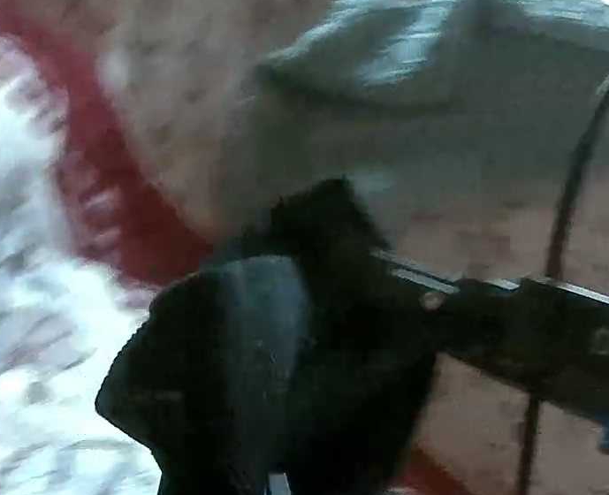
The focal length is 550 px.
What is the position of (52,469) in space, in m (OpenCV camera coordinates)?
(-0.114, 0.099, 0.213)

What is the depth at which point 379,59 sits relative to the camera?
517mm

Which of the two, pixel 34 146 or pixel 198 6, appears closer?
pixel 34 146

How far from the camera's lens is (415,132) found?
20.21 inches

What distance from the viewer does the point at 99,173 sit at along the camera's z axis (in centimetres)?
45.7

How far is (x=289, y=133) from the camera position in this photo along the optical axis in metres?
0.519

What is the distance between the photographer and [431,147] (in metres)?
0.512

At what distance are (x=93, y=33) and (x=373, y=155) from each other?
0.359 metres

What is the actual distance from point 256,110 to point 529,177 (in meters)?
0.286

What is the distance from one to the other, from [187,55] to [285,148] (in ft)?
0.548

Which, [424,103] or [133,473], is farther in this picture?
[424,103]

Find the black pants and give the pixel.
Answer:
(255, 359)

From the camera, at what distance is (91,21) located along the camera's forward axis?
1.935 feet

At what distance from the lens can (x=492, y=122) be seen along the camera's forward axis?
1.727ft

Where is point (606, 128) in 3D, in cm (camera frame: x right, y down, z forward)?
(31.7, -13.8, 50.1)

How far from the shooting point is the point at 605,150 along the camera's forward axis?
496 millimetres

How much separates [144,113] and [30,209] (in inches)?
7.92
